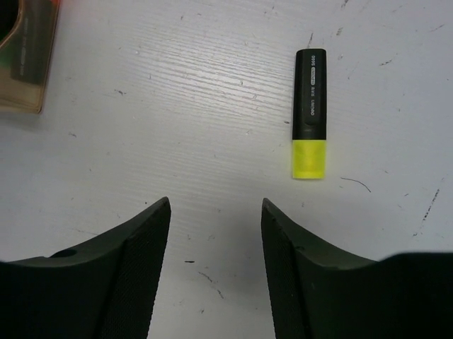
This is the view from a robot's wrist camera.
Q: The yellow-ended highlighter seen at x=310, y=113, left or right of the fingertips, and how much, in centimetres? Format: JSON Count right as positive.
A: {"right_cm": 7.3}
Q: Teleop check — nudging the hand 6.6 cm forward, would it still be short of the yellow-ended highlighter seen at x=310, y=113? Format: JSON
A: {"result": true}
